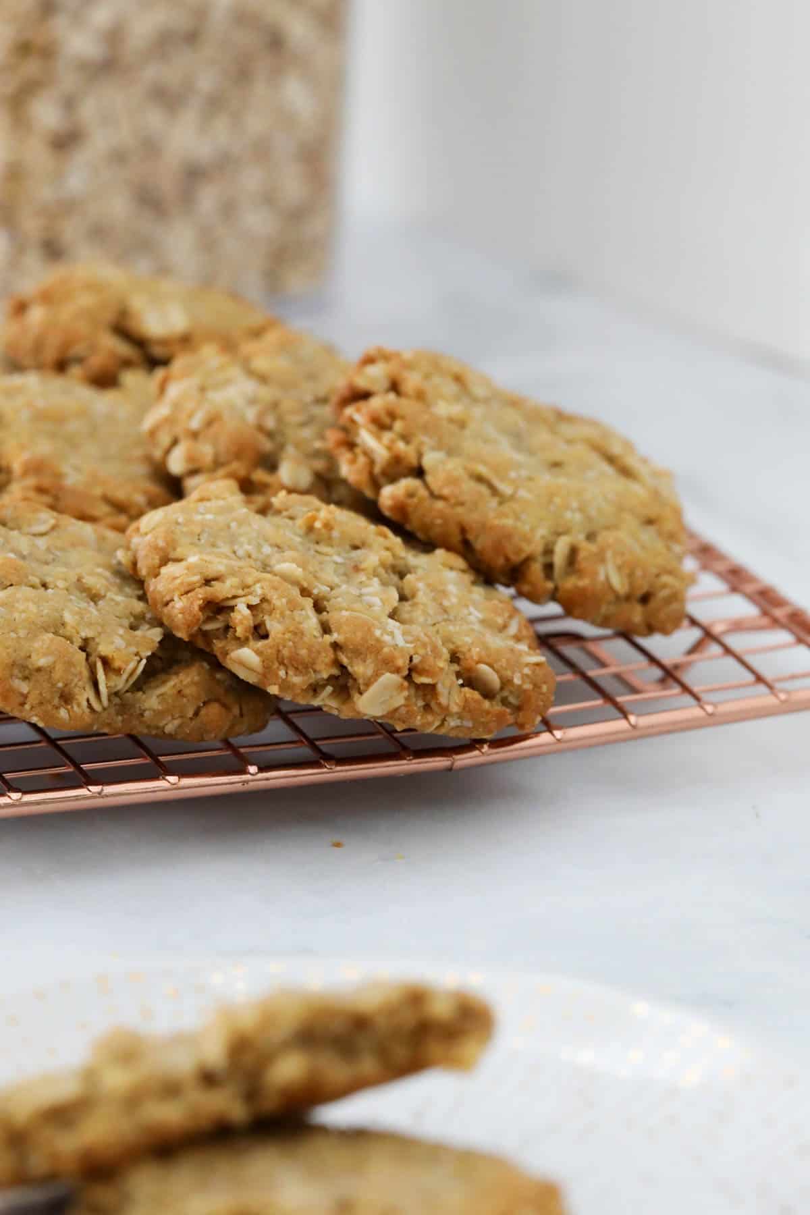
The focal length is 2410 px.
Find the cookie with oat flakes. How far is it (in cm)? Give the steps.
Location: (339, 613)
Edge pixels: (127, 532), (550, 696)
Size in the image = √((550 − 127)² + (696 − 532)²) = 454 px
Actual size ≈ 7.3 cm
Distance from the camera = focal length × actual size / size in the image = 2410 × 7.3 / 454 = 38.8 cm
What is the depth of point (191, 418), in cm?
43.9
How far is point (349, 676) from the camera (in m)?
0.381
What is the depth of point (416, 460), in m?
0.419
